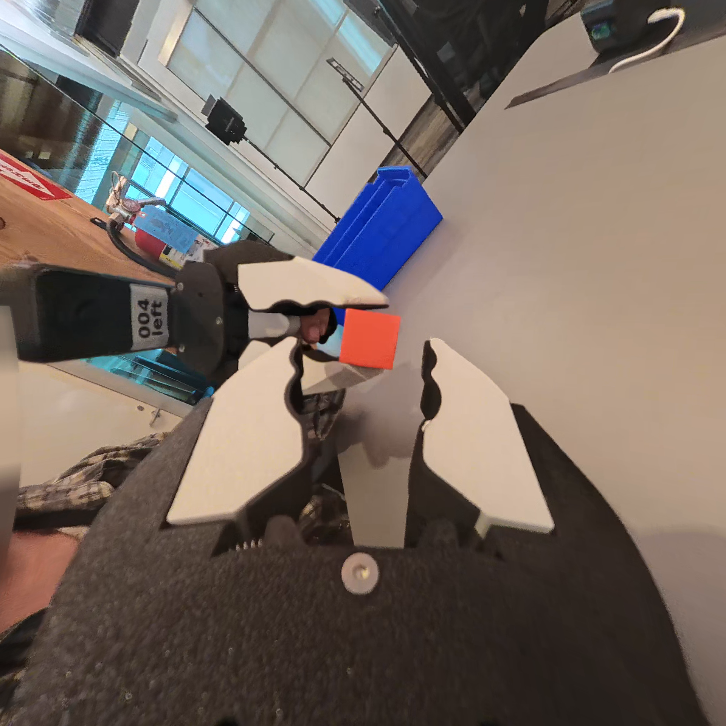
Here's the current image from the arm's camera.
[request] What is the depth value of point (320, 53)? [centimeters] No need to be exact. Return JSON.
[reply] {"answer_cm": 396}
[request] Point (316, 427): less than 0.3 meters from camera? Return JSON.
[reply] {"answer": false}
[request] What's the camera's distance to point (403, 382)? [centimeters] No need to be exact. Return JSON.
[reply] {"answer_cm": 39}
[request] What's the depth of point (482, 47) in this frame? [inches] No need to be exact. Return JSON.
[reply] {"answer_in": 72}
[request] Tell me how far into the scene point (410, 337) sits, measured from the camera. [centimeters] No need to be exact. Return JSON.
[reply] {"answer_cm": 43}
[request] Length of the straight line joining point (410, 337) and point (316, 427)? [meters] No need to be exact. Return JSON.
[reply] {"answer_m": 0.18}
